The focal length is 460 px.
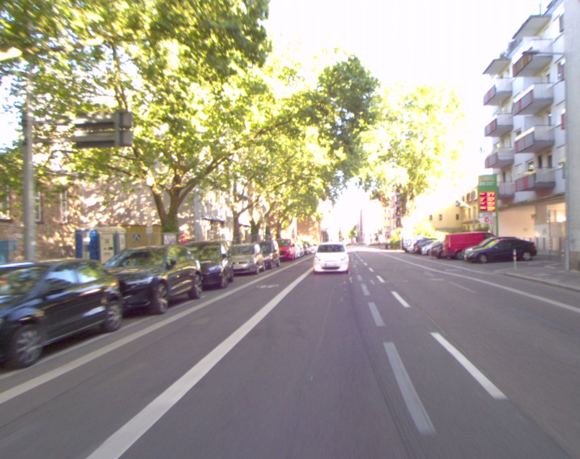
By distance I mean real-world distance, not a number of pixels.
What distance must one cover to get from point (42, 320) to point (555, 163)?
31.4m

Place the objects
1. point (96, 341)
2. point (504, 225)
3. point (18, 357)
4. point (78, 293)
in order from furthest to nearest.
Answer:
point (504, 225) > point (96, 341) > point (78, 293) > point (18, 357)

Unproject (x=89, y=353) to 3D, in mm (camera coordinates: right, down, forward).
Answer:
(-3222, 2035, 7923)

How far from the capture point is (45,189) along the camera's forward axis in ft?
93.7

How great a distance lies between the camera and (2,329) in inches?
251

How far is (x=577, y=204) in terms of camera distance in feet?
55.1

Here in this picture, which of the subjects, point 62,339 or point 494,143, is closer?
point 62,339

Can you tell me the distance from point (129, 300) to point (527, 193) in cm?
3245

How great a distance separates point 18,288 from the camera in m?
7.32

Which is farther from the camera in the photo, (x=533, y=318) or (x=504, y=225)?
(x=504, y=225)

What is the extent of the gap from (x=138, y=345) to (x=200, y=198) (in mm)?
36609

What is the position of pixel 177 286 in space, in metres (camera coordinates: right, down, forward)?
(-2.83, 1.49, 12.38)

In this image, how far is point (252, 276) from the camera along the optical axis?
23.8 meters

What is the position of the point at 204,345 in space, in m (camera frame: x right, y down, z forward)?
(-1.38, 1.95, 7.93)

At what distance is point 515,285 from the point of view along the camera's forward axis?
1528 cm

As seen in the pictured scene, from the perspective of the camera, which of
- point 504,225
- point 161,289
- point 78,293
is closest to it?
point 78,293

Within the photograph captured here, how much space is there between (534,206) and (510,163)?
452 cm

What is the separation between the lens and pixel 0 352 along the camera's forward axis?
6168 mm

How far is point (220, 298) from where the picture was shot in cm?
1480

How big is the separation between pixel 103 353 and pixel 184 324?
7.89 feet

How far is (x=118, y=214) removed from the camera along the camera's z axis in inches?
1772

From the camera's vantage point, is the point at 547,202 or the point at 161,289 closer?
the point at 161,289

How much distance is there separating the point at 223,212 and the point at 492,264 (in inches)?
1260
